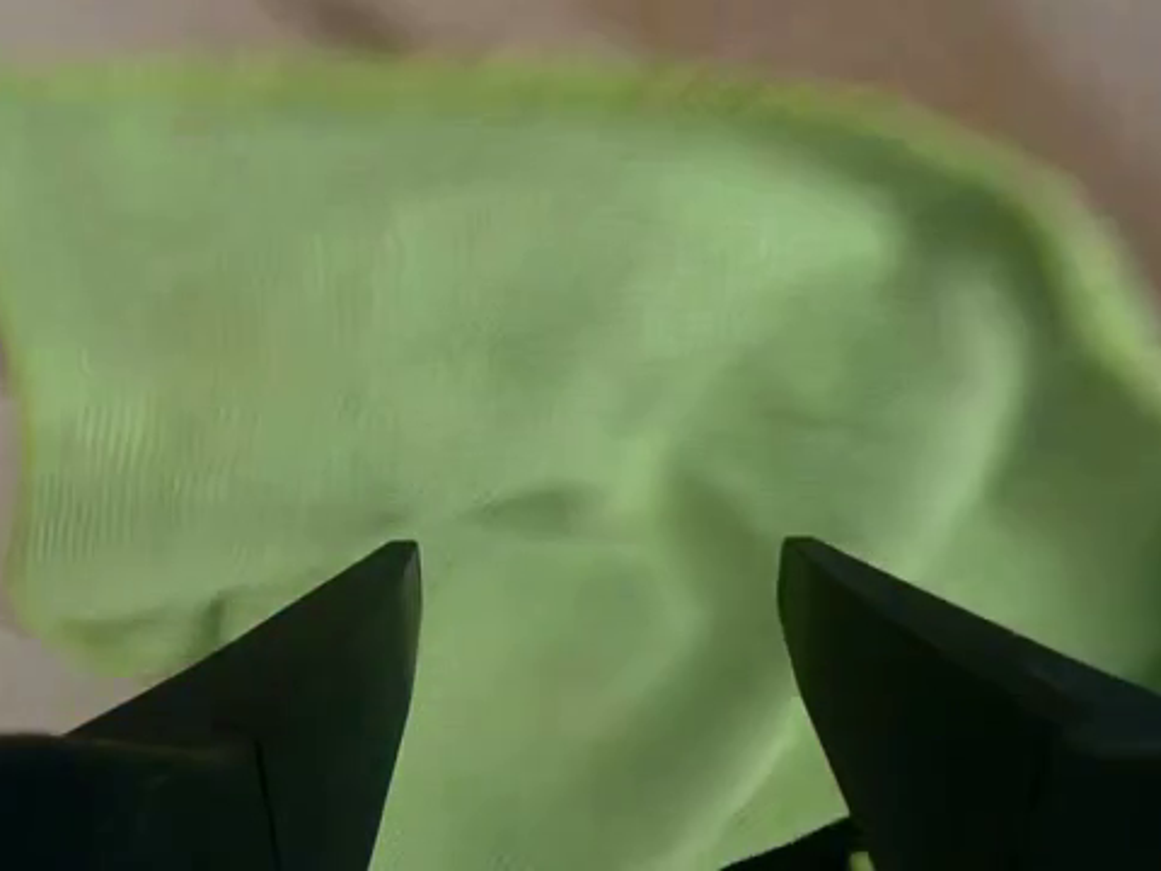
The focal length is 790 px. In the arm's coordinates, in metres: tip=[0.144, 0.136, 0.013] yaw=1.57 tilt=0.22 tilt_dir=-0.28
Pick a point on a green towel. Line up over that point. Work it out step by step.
Green towel: pixel (603, 325)
Spot straight below the gripper: (593, 481)
Offset right in the image: about 0.001 m
Offset up in the image: about 0.027 m
Image right, in the arm's axes = (cos(yaw), sin(yaw)) = (cos(1.57), sin(1.57)) = (0.001, 1.000)
Image up, in the arm's axes = (-sin(yaw), cos(yaw)) = (-1.000, 0.001)
Move = offset right * image right + offset up * image up = 0.001 * (0.001, 1.000) + 0.027 * (-1.000, 0.001) = (-0.027, 0.001) m
Goal = tip + move = (0.144, 0.136) + (-0.027, 0.001) = (0.117, 0.137) m
Length of the move = sqrt((-0.027)^2 + 0.001^2) = 0.027 m
Lined up before moving (within 0.02 m)? 0.027 >= 0.02, so no
